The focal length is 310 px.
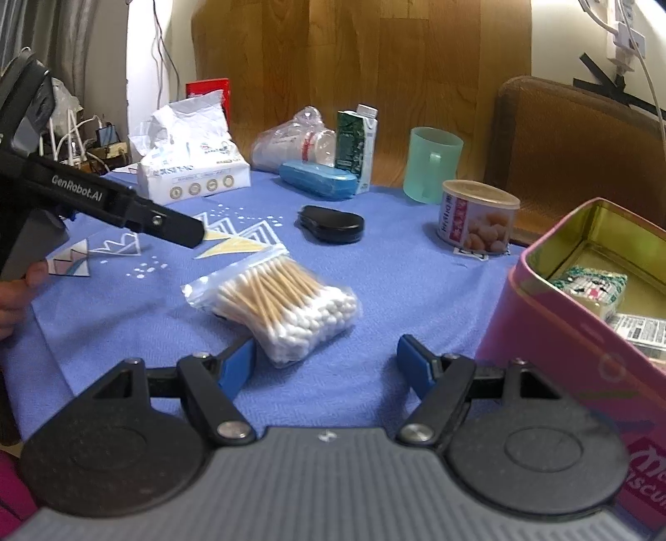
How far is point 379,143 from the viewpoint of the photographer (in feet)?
1.74

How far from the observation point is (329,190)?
0.39 m

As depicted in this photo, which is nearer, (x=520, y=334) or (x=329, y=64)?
(x=520, y=334)

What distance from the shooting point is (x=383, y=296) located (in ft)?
0.68

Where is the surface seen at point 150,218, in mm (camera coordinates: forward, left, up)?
(131, 83, 23)

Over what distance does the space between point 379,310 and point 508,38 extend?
49.0cm

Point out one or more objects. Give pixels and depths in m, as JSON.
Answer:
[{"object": "green carton", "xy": [354, 145], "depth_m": 0.412}, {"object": "brown chair", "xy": [574, 141], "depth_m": 0.325}, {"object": "black flat case", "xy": [330, 224], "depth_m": 0.278}, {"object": "open pink tin", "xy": [541, 312], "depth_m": 0.102}, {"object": "small patterned tissue packet", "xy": [590, 286], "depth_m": 0.152}, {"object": "blue case", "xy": [318, 178], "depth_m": 0.400}]

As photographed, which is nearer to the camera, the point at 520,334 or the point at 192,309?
the point at 520,334

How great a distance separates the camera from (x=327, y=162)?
0.50 metres

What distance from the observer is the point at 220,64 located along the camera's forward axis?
60.6cm

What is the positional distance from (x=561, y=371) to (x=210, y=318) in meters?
0.19

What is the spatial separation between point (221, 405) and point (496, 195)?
1.034 ft

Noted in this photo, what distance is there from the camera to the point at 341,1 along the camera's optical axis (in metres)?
0.42

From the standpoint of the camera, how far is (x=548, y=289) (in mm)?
99

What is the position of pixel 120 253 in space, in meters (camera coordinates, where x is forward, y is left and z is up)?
(0.254, 0.196, 0.014)

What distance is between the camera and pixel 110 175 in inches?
20.64

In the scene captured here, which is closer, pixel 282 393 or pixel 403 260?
pixel 282 393

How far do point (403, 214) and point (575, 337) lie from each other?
0.28 m
